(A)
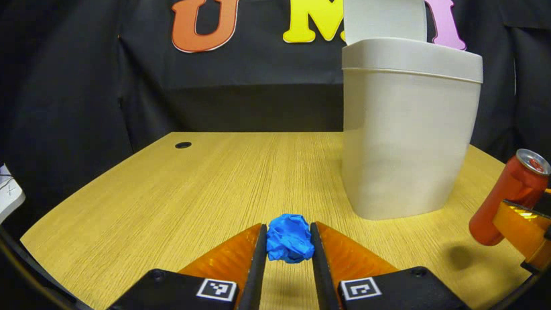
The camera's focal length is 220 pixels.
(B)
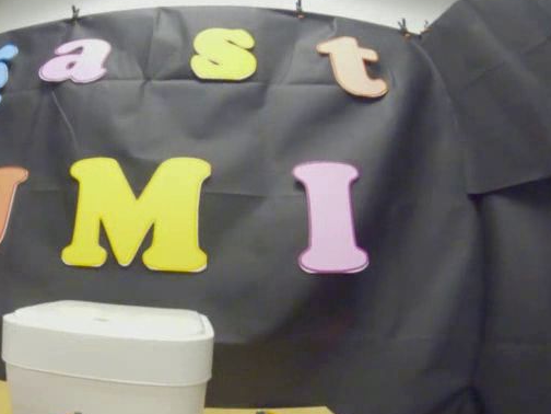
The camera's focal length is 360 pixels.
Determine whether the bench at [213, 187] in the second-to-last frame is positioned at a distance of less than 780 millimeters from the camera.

yes

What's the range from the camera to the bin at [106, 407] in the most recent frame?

217 millimeters

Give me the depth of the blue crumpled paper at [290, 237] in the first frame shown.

124 millimeters

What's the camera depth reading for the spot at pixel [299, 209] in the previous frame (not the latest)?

326 millimeters

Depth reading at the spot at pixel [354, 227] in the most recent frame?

800 millimeters

